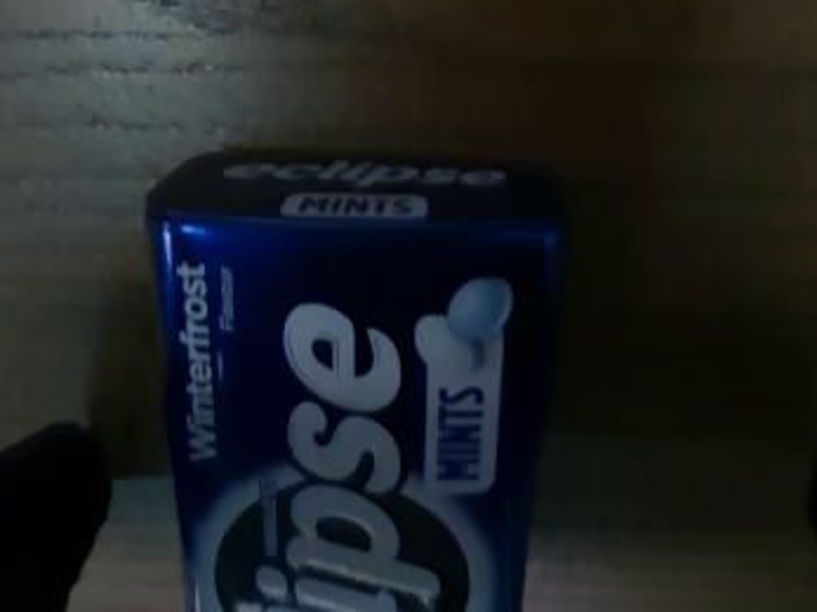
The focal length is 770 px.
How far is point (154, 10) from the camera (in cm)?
8.7
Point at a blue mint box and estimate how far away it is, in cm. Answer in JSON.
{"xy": [356, 389], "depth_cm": 7.3}
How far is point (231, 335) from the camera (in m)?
0.072
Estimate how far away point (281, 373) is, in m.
0.073
